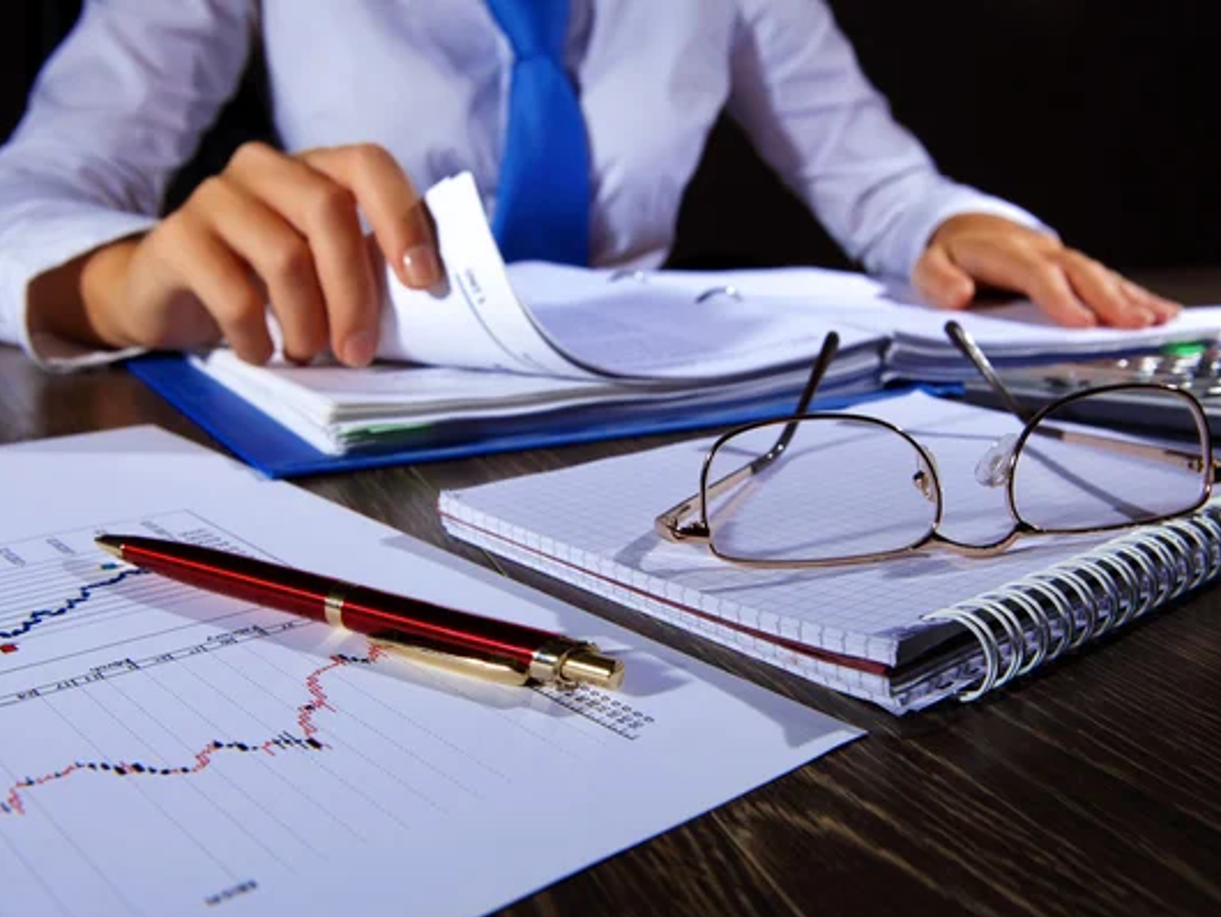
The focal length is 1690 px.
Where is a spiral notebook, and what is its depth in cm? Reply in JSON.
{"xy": [904, 595], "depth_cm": 38.1}
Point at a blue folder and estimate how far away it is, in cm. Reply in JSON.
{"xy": [420, 445], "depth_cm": 54.4}
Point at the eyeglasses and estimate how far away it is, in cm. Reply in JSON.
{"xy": [899, 478], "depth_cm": 47.1}
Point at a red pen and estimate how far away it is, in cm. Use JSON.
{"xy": [378, 618], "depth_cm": 38.1}
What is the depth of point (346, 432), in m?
0.521
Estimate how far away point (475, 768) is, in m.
0.339
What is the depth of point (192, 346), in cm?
67.5
